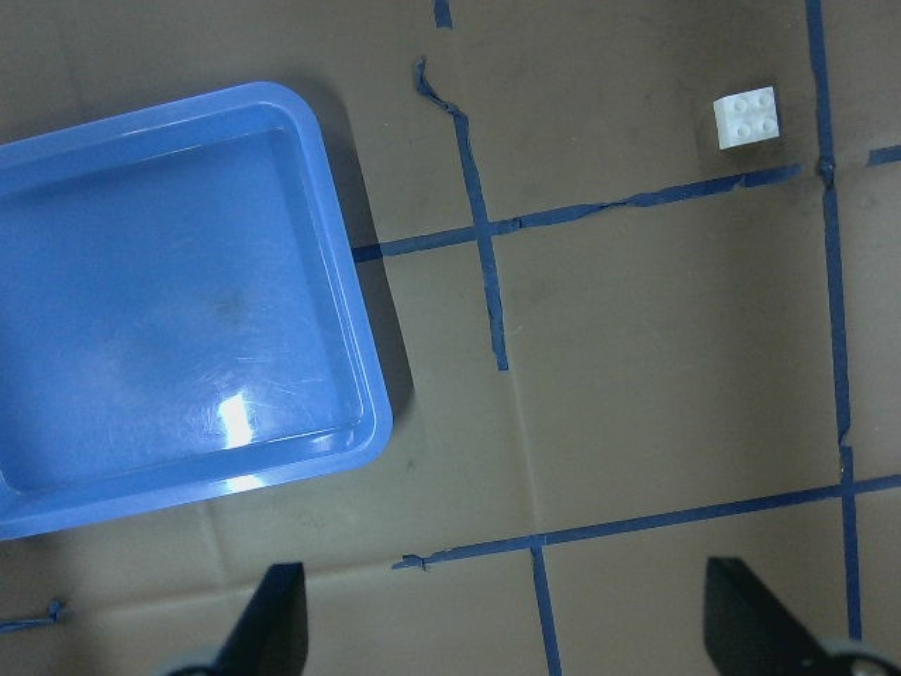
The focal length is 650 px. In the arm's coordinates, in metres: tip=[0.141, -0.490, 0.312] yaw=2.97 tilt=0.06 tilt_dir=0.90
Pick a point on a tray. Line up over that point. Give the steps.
Tray: at (171, 311)
Spot straight below the gripper: (484, 354)
Gap right in the image ≈ -0.225 m
Gap up in the image ≈ 0.034 m
Image right, in the arm's axes = (cos(yaw), sin(yaw)) = (cos(2.97), sin(2.97)) = (-0.985, 0.171)
Image up, in the arm's axes = (-sin(yaw), cos(yaw)) = (-0.171, -0.985)
Move = gap right × image right + gap up × image up = -0.225 × (-0.985, 0.171) + 0.034 × (-0.171, -0.985) = (0.216, -0.072) m
Goal = tip + move = (0.141, -0.490) + (0.216, -0.072) = (0.357, -0.562) m
Distance to move = √(0.216² + (-0.072)²) = 0.228 m
Lined up already (within 0.02 m)? 0.228 ≥ 0.02, so no
